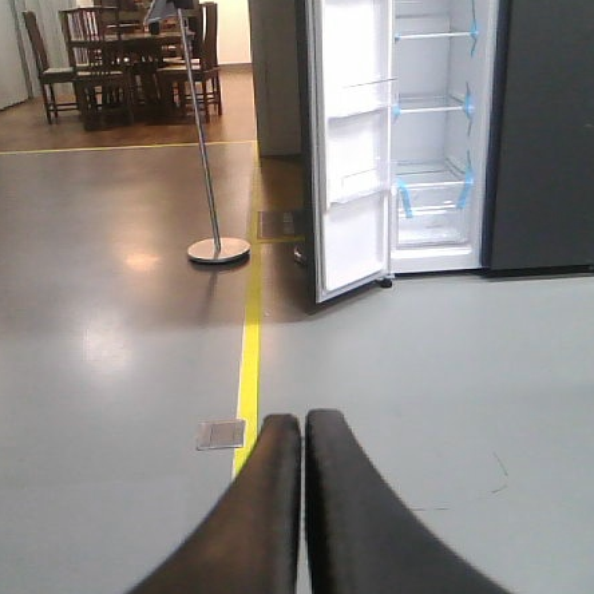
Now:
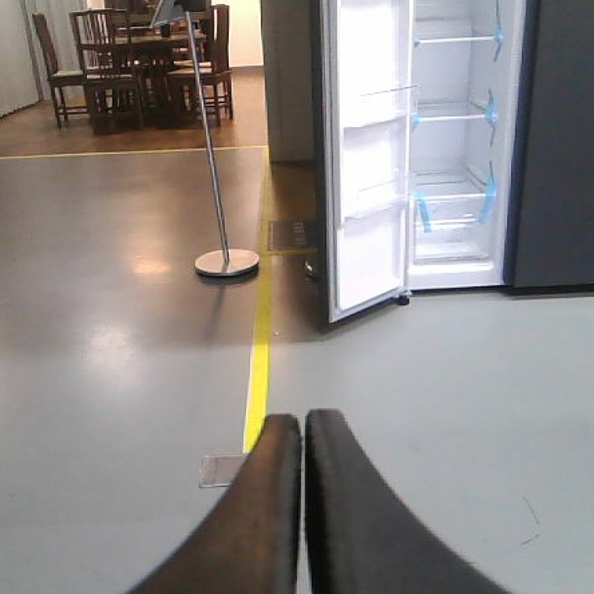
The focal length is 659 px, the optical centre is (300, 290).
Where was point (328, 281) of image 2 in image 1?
[315, 264]
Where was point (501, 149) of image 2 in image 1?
[477, 139]
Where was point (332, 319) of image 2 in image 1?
[319, 299]
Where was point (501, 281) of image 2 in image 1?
[478, 264]
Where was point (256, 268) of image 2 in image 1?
[246, 255]
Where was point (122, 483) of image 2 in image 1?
[123, 448]
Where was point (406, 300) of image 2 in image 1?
[389, 283]
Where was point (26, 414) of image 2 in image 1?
[30, 388]
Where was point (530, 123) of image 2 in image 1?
[504, 114]
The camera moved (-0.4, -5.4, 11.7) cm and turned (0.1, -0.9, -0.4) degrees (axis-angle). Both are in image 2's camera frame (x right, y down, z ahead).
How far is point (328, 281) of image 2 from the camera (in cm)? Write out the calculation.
Same point in image 1: (315, 264)
Lens distortion: small
Corrected for the turn = (315, 264) rotated by (-0.1, 0.9, 0.4) degrees = (326, 265)
Disparity in y = 265 - 281 = -16 px
Pixels from centre = 265 - 290 = -25 px
Depth = (focal length × move down - pixels from centre × move ahead) / disparity = (659 × (-5.4) - (-25) × 11.7) / (-16) = (-3558.6 - (-292.5)) / (-16) = -3266.1 / (-16) = 204.1 cm
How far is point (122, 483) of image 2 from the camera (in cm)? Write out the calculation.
Same point in image 1: (123, 448)
Lens distortion: small
Corrected for the turn = (123, 448) rotated by (-0.1, 0.9, 0.4) degrees = (133, 447)
Disparity in y = 447 - 483 = -36 px
Pixels from centre = 447 - 290 = 157 px
Depth = (focal length × move down - pixels from centre × move ahead) / disparity = (659 × (-5.4) - 157 × 11.7) / (-36) = (-3558.6 - 1836.9) / (-36) = -5395.5 / (-36) = 149.9 cm
